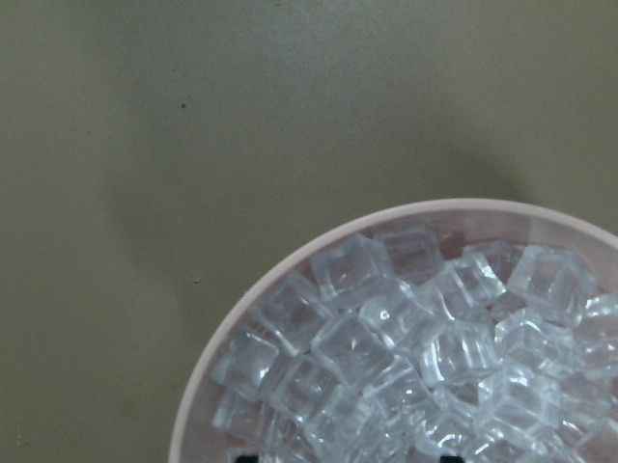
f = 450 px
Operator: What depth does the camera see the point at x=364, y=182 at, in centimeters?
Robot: Roughly 24cm.
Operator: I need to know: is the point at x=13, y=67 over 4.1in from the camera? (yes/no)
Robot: Yes.
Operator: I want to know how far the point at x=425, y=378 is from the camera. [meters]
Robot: Roughly 0.18m.
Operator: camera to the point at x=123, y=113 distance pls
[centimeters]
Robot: Roughly 24cm.
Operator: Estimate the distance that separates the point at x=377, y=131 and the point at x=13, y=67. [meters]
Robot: Roughly 0.20m.
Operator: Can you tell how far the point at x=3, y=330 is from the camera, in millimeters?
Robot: Roughly 252mm.
